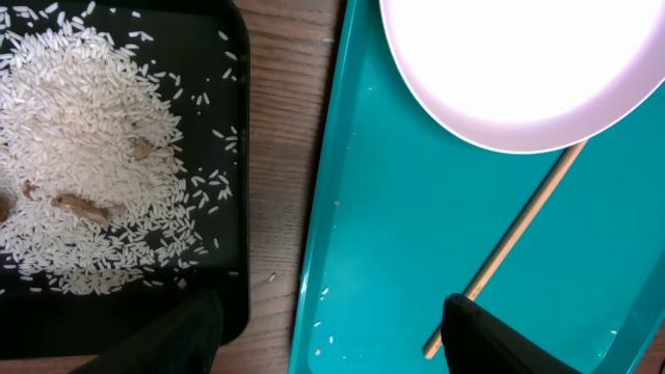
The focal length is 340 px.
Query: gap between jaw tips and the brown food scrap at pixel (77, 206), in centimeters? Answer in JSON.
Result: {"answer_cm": 17.0}
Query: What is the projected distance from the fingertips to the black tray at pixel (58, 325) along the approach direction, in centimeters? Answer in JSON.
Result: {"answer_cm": 6.9}
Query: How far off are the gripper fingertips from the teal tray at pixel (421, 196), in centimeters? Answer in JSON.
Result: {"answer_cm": 14.1}
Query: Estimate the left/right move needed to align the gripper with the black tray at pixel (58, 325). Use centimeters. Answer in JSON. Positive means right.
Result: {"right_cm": -16.0}
